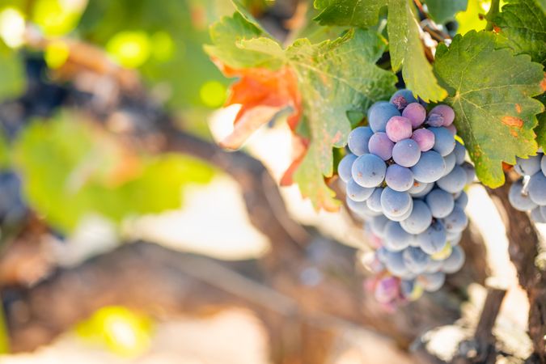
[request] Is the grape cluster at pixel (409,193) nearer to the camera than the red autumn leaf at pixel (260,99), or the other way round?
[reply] grape cluster
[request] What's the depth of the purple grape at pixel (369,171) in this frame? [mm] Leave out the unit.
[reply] 314
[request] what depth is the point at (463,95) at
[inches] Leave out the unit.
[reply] 12.8
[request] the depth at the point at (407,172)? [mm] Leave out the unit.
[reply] 316
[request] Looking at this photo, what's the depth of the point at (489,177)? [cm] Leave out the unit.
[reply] 32.7
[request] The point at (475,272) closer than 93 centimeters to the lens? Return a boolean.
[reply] true
